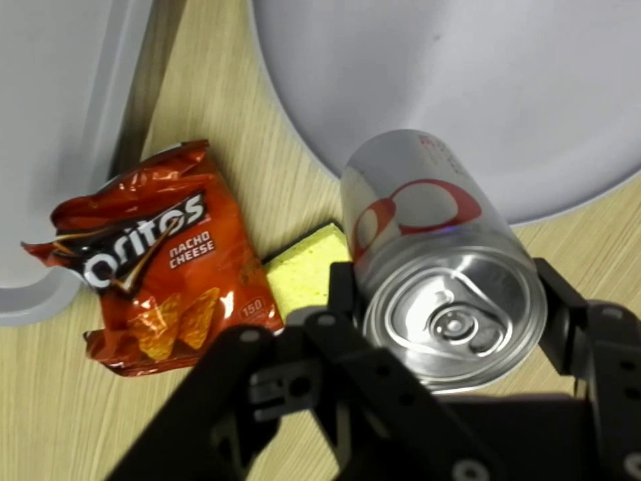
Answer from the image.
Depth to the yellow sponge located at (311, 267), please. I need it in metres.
0.310 metres

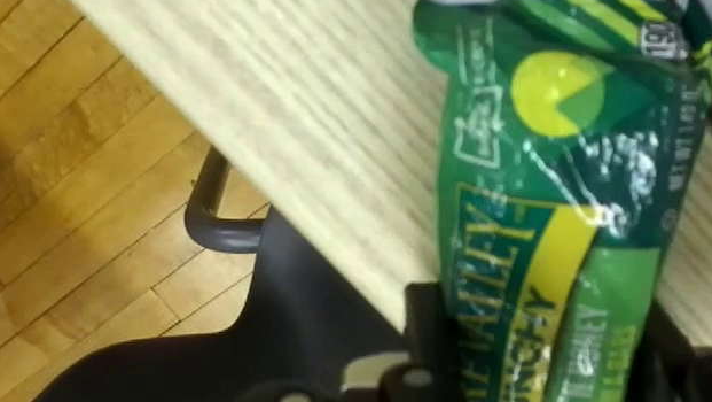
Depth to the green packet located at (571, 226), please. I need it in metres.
0.134 metres

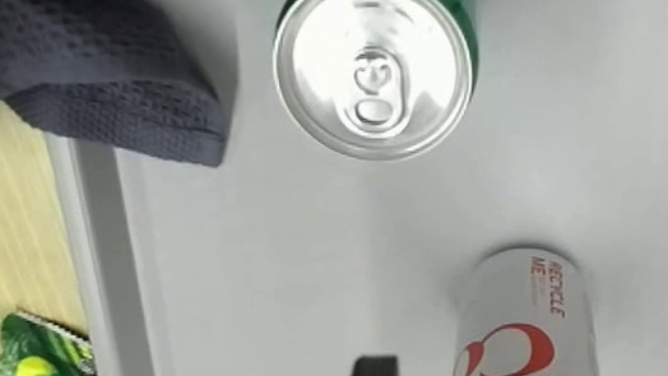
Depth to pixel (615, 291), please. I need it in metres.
0.394 metres

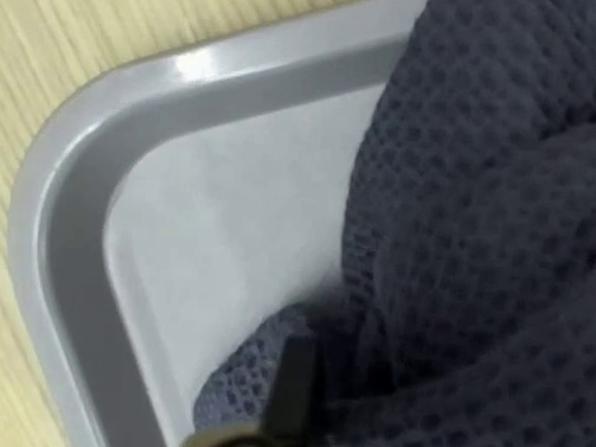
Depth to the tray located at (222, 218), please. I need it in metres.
0.239 metres

